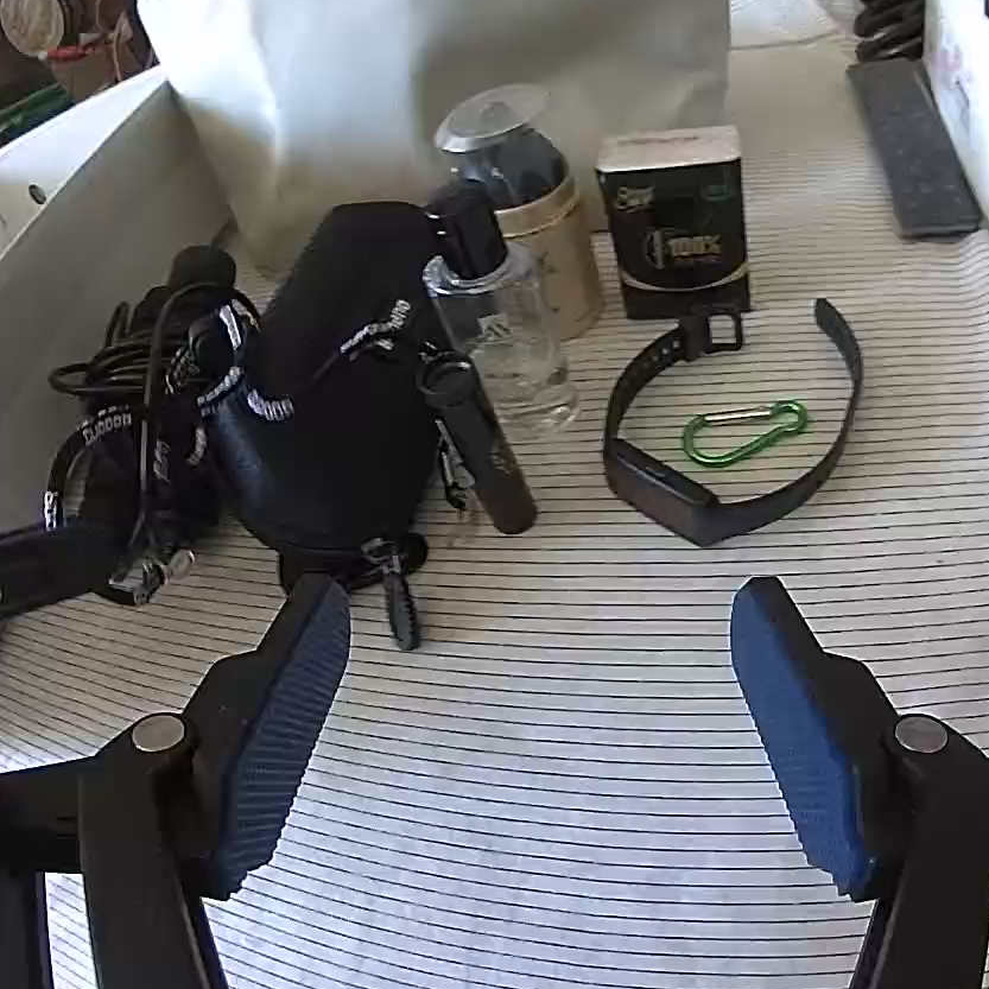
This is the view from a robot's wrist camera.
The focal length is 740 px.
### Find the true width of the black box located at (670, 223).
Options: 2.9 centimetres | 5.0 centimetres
5.0 centimetres

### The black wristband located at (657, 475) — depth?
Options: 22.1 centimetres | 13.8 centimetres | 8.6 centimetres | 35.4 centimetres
22.1 centimetres

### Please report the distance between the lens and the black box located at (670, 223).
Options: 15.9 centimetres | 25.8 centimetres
25.8 centimetres

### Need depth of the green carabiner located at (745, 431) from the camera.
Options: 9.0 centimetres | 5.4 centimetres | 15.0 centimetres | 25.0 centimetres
25.0 centimetres

